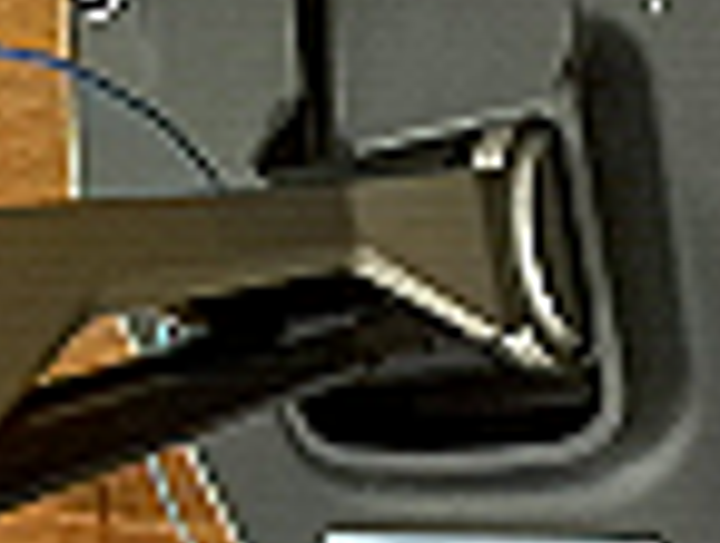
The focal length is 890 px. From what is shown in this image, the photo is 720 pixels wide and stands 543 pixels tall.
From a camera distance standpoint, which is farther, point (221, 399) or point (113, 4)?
point (113, 4)

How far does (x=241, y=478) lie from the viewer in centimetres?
59.7

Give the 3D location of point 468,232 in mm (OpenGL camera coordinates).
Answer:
(46, 17, -373)

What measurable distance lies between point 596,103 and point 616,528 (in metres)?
0.22

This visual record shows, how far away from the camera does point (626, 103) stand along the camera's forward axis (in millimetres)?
438

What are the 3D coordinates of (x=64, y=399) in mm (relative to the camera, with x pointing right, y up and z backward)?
(-87, -38, -285)

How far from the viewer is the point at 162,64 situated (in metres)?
0.66

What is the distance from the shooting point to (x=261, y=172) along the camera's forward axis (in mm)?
542

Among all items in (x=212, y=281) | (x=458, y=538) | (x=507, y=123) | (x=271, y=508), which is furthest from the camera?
(x=271, y=508)

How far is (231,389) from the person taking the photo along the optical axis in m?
0.31

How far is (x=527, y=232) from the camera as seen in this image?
0.39 meters

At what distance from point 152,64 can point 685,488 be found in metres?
0.47

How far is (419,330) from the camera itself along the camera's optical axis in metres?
0.37

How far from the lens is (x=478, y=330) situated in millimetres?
372

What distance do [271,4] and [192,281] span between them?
0.37 m

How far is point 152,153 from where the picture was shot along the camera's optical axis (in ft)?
2.19

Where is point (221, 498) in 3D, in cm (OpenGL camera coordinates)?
(-8.9, -15.0, -61.6)

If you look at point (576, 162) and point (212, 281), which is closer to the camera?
point (212, 281)

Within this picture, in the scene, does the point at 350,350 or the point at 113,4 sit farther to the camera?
the point at 113,4

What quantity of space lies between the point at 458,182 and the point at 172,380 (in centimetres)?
14.3

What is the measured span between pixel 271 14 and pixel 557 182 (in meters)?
0.27

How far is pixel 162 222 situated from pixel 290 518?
36.2cm

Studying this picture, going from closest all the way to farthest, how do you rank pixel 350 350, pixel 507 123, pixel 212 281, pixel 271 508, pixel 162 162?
pixel 212 281
pixel 350 350
pixel 507 123
pixel 271 508
pixel 162 162
